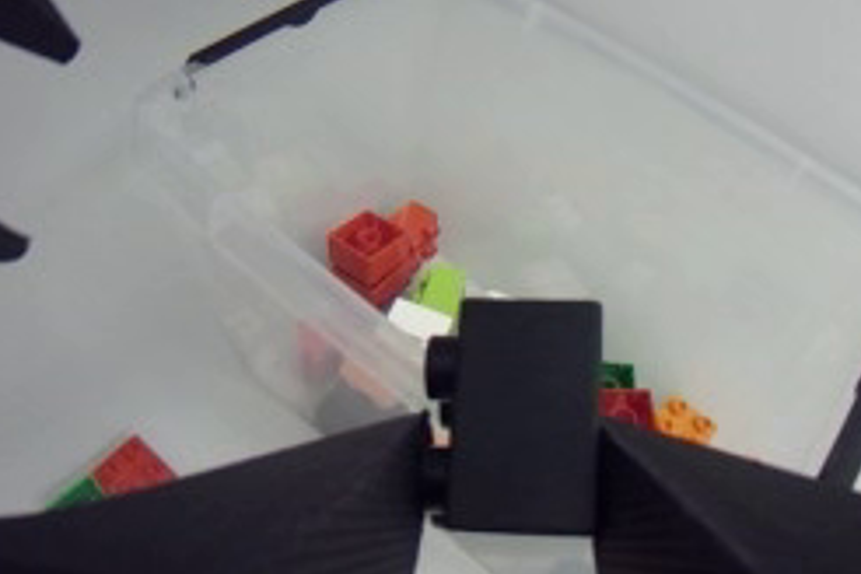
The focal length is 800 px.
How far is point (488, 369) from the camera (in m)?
0.101
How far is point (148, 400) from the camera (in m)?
0.381
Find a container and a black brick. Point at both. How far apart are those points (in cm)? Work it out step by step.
Container: pixel (586, 68), depth ≈ 35.8 cm
Black brick: pixel (523, 383), depth ≈ 10.0 cm
Difference in the image plane ≈ 9.6 cm
Depth difference = 35.8 − 10.0 = 25.8 cm
Distance = √(difference in the image plane² + depth difference²) = √(9.6² + 25.8²) = 27.5 cm
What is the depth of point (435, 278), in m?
0.426
